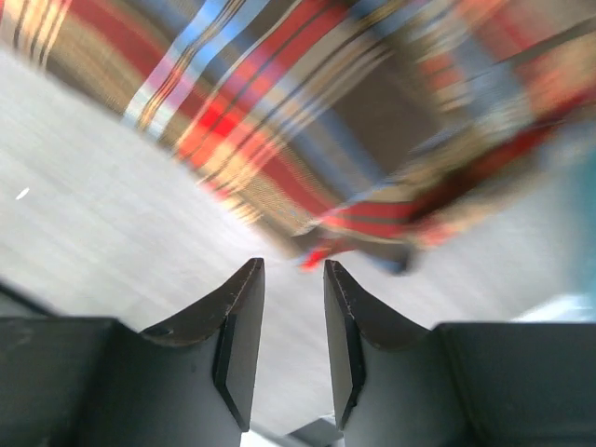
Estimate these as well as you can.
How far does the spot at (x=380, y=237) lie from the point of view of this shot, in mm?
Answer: About 234 millimetres from the camera.
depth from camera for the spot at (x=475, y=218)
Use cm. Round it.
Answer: Close to 23 centimetres.
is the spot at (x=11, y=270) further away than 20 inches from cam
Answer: no
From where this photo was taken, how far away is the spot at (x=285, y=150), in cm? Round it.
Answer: Roughly 19 centimetres from the viewpoint.
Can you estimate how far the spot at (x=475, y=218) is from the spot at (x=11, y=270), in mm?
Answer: About 368 millimetres apart.
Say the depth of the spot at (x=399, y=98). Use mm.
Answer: Depth: 178 millimetres.
